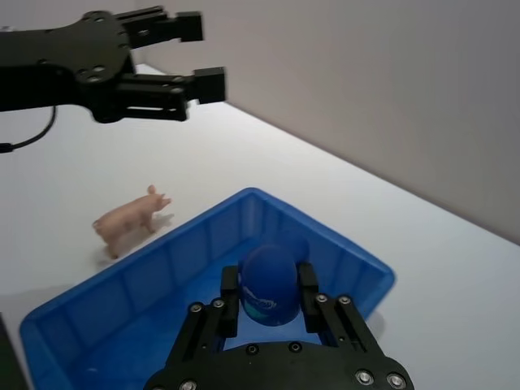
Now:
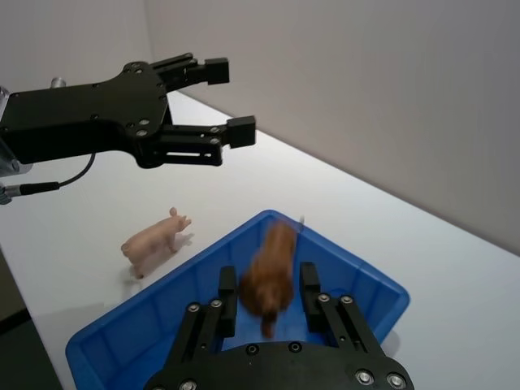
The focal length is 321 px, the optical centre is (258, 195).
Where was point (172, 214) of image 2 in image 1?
[150, 192]
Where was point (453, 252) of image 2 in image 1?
[442, 235]
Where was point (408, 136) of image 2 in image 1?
[398, 116]
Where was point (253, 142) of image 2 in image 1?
[224, 98]
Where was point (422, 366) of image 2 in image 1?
[407, 348]
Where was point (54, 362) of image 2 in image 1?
[15, 345]
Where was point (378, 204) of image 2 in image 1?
[366, 187]
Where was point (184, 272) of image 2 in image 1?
[156, 248]
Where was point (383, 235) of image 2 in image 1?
[370, 217]
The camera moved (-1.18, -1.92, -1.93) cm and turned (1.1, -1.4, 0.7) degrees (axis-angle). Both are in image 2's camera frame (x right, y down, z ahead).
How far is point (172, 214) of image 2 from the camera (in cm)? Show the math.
Match in image 1: (150, 192)
Lens distortion: small
Without the rotation = (150, 192) rotated by (-1.1, 1.4, -0.7) degrees = (159, 199)
Parallax in y = 199 − 214 = -15 px
Pixels from centre = 199 − 195 = 4 px
Depth = (focal length × move down − pixels from centre × move ahead) ÷ parallax = (321 × (-1.92) − 4 × (-1.93)) ÷ (-15) = (-616.32 − (-7.72)) ÷ (-15) = -608.6 ÷ (-15) = 40.6 cm
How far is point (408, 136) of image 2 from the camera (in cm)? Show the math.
Match in image 1: (398, 116)
Lens distortion: small
Without the rotation = (398, 116) rotated by (-1.1, 1.4, -0.7) degrees = (406, 120)
Parallax in y = 120 − 136 = -16 px
Pixels from centre = 120 − 195 = -75 px
Depth = (focal length × move down − pixels from centre × move ahead) ÷ parallax = (321 × (-1.92) − (-75) × (-1.93)) ÷ (-16) = (-616.32 − 144.75) ÷ (-16) = -761.07 ÷ (-16) = 47.6 cm
